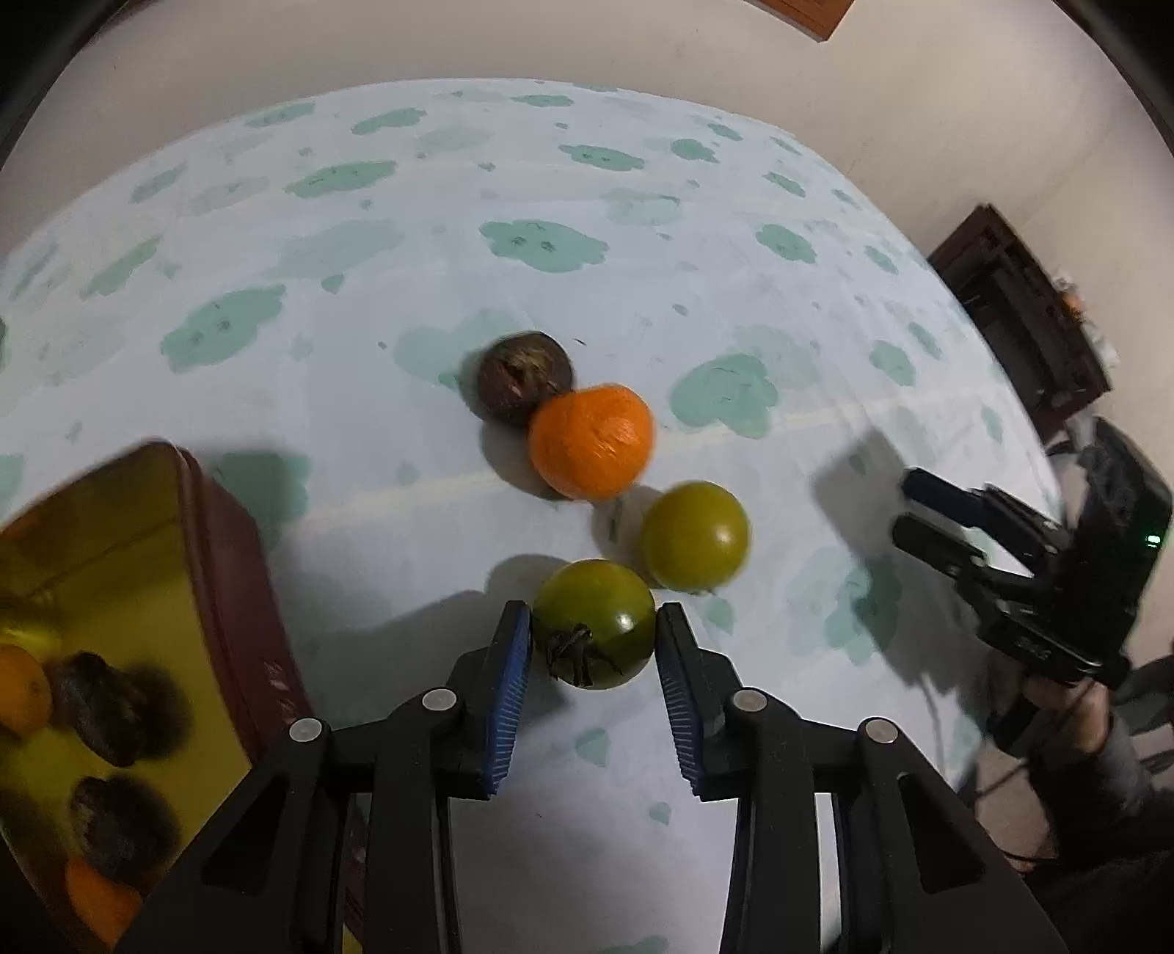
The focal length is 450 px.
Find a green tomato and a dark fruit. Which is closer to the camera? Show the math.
Green tomato: at (593, 614), depth ≈ 10.7 cm
Dark fruit: at (527, 369), depth ≈ 14.7 cm
Comparison: 10.7 < 14.7
Answer: green tomato
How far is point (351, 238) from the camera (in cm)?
17.6
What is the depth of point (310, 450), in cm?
13.6
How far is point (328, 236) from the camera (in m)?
0.173
